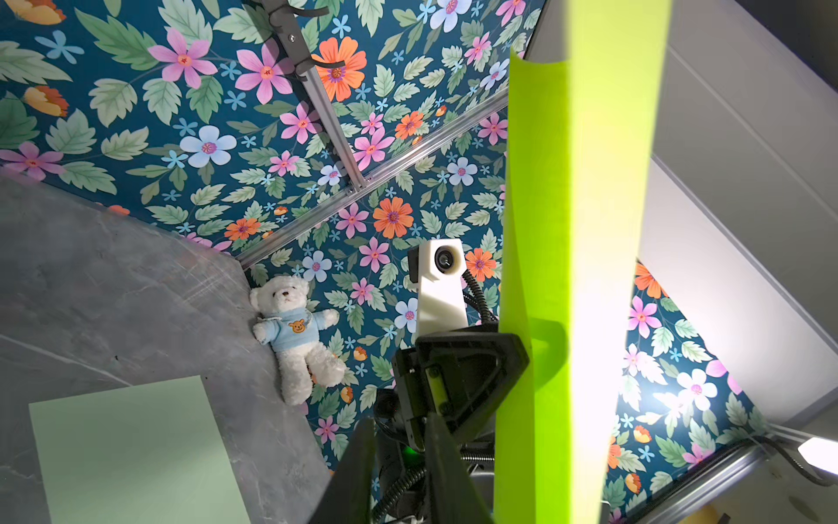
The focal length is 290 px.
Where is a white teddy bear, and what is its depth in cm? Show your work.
Pixel: (289, 326)
Edges: (274, 277), (325, 386)
Apparent size = √((325 − 274)² + (386 − 277)²) = 120 px
Real size ≈ 29.7 cm
Distance = focal length × real size ÷ apparent size = 290 × 29.7 ÷ 120 = 71.8 cm
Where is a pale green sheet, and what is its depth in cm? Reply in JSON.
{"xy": [132, 453], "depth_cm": 34.1}
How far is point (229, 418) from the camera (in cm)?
50.7
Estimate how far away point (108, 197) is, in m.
0.496
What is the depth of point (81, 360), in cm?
34.2
